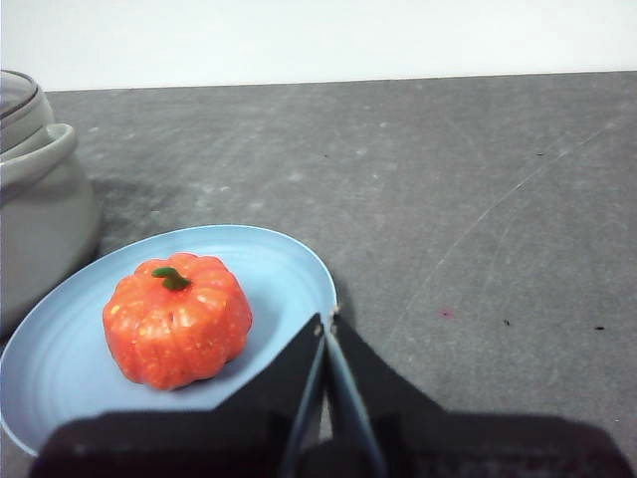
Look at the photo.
From the viewpoint of this photo, the point at 301,163 is 495 mm away.
The camera sees the point at 54,344 at a depth of 289 mm.
The point at 448,451 appears at a camera distance of 52 mm.
The Euclidean distance from the point at 448,451 to the point at 556,363 measures 236 mm.
The point at 556,363 is at a depth of 253 mm.
